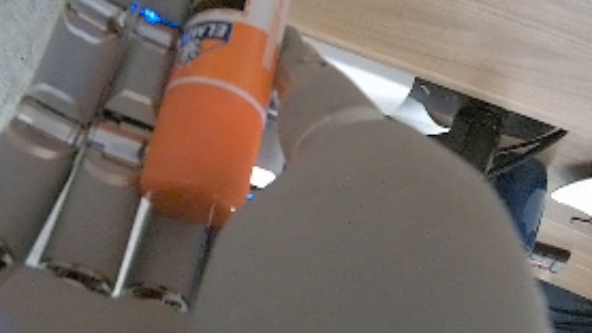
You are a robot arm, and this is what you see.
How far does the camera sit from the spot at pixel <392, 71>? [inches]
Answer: Approximately 18.7 in.
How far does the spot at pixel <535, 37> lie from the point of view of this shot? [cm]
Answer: Approximately 35.1 cm.
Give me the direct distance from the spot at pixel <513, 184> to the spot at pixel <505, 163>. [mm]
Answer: Approximately 110 mm.
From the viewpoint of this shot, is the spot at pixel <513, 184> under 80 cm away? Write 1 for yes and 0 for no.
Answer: 1
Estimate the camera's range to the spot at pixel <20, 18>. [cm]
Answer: Approximately 54.5 cm.
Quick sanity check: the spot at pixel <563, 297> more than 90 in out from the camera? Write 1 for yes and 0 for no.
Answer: 0
